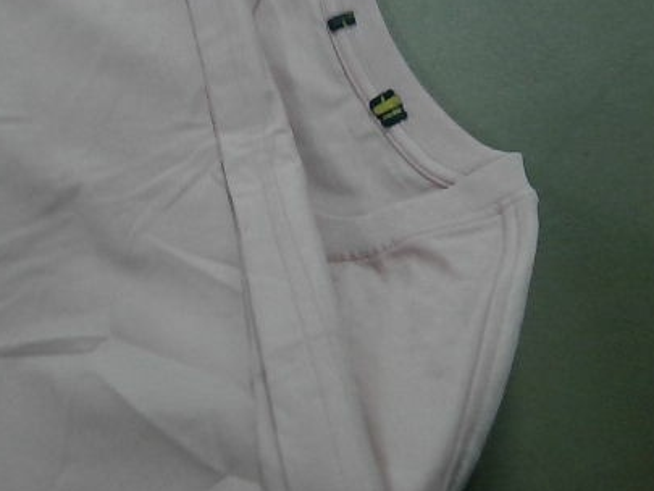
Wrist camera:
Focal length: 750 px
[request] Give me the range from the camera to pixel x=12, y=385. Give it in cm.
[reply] 27.5 cm
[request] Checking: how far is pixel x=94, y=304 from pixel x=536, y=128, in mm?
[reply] 183 mm
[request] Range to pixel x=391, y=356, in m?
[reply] 0.240 m
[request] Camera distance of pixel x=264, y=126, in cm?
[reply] 28.7 cm
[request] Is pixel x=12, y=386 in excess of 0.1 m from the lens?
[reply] yes
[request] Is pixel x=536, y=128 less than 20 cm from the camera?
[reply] no
